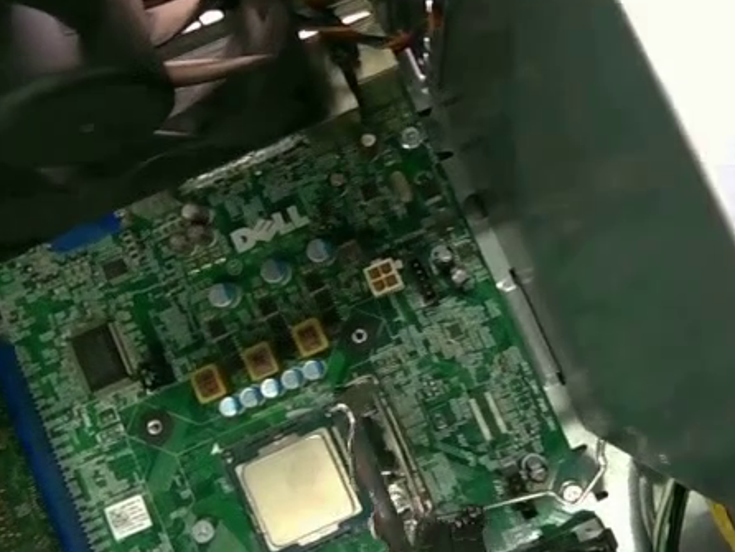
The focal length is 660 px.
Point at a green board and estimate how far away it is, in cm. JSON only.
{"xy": [185, 295], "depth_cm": 22.3}
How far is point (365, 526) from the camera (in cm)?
21.5
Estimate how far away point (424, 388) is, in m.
0.220
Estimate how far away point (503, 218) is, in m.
0.211
